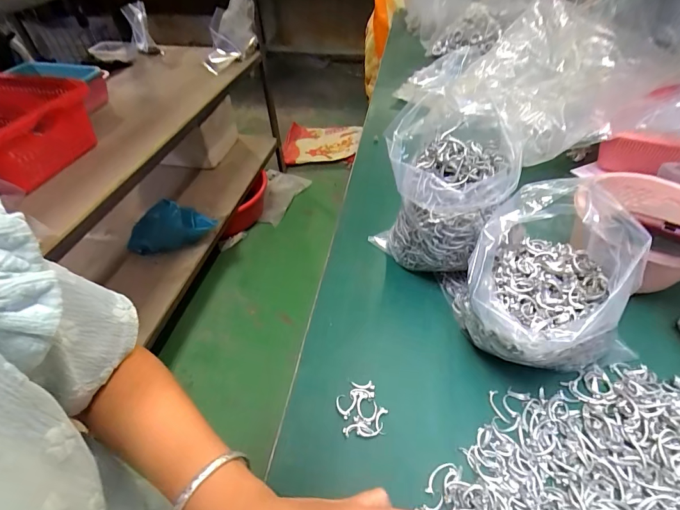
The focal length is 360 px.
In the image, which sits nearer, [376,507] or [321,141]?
[376,507]

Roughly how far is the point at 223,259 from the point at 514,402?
126.8 centimetres

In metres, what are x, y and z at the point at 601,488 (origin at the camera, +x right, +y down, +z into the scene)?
(0.204, 0.182, 0.282)

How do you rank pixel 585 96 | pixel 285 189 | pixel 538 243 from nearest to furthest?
pixel 538 243, pixel 585 96, pixel 285 189

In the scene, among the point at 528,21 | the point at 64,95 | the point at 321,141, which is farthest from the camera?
the point at 321,141

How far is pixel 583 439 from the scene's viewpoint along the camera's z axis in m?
0.308

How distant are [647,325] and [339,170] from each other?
4.677ft

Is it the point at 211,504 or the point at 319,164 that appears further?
the point at 319,164

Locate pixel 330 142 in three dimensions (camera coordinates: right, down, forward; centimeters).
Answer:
(-4.8, -58.0, 187.0)

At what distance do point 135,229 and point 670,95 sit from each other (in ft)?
4.251

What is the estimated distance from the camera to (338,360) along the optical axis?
0.371m

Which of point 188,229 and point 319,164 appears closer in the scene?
point 188,229

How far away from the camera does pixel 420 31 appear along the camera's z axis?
897 mm

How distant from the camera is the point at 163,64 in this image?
1.362 m

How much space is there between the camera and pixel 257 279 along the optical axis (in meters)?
1.346

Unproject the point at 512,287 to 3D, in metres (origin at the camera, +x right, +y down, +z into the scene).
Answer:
(0.153, 0.029, 0.322)

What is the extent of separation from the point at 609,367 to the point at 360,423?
9.86 inches

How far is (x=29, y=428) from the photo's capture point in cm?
20.2

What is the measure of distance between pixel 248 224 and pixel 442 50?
40.37 inches

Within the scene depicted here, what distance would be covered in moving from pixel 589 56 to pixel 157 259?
1236 mm

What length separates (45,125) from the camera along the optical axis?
2.992ft

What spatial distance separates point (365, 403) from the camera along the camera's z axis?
0.337 m

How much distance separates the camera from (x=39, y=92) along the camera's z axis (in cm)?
88.5
